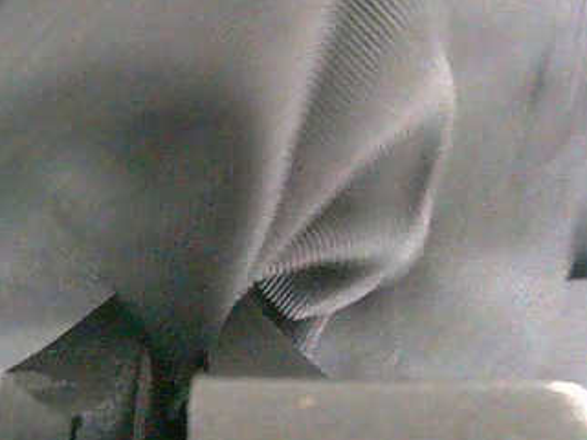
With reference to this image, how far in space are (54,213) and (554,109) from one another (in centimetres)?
16.7

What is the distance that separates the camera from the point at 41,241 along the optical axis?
129mm

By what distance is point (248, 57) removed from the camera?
0.13 m

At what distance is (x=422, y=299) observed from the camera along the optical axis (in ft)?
0.71

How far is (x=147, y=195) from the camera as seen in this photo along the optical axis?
0.409ft

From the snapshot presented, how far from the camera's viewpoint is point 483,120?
21.2cm

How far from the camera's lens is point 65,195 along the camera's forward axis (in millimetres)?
126

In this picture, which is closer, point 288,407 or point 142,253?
point 288,407

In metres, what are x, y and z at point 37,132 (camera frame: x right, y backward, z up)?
(-0.046, -0.124, 0.015)

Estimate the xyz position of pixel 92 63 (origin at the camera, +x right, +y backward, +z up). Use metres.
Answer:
(-0.036, -0.124, 0.028)

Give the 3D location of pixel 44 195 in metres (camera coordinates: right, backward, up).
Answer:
(-0.045, -0.126, 0.004)

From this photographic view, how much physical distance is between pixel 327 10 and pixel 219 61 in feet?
0.09

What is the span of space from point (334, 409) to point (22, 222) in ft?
0.35

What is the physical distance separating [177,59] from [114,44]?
1.2 cm

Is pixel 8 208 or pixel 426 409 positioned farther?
pixel 8 208

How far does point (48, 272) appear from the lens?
0.13 m

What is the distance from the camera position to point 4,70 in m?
0.12

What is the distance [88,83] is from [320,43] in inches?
1.76

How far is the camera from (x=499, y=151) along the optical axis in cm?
22.1

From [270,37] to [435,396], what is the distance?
0.10 meters
